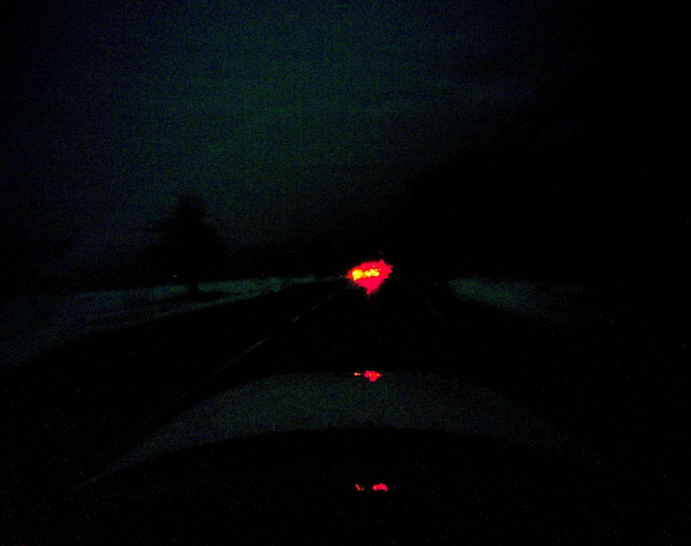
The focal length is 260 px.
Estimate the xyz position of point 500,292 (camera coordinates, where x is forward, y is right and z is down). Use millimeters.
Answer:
(14068, 8169, 1132)

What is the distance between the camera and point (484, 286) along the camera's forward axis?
1808 centimetres

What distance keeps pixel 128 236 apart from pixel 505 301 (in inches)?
598

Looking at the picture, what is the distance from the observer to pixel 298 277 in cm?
3433

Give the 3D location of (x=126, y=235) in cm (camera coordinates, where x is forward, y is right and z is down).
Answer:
(780, -676, -109)

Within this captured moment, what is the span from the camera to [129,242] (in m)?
7.90

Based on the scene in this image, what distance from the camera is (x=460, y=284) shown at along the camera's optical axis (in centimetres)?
2399

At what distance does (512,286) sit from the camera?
16308 mm

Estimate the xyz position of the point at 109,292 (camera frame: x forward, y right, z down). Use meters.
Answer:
(7.62, -7.10, 0.62)

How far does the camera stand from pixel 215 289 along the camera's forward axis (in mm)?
20500

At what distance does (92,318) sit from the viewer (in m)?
9.10

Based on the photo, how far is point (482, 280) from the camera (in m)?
23.9

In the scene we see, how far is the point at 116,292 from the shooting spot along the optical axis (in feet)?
25.3

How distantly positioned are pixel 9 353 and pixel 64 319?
19.3 ft
